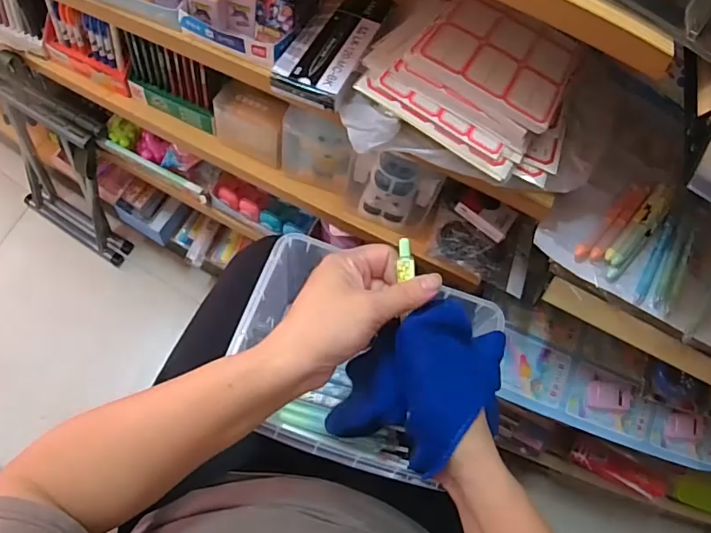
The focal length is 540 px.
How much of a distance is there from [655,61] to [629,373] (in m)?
0.552

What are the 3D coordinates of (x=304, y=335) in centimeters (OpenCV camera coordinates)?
(-3.0, 4.2, 32.0)

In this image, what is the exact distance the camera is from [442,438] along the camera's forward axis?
329 mm

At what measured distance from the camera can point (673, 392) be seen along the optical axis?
0.679 metres

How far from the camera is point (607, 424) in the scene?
666 mm

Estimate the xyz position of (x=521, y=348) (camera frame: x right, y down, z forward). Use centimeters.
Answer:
(22.0, 11.4, 69.1)

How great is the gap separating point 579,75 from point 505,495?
405mm

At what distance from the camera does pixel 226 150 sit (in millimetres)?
677

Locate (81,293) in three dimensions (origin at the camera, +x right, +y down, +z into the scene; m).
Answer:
(-0.624, 0.080, 1.118)

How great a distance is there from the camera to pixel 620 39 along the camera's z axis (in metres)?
0.281

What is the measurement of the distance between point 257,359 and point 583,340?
0.549 meters

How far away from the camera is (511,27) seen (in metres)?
0.428

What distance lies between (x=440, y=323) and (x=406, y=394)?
52 millimetres

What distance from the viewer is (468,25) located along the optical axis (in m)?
0.421

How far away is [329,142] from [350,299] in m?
0.299

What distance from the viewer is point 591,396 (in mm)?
672

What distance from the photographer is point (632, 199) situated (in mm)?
507
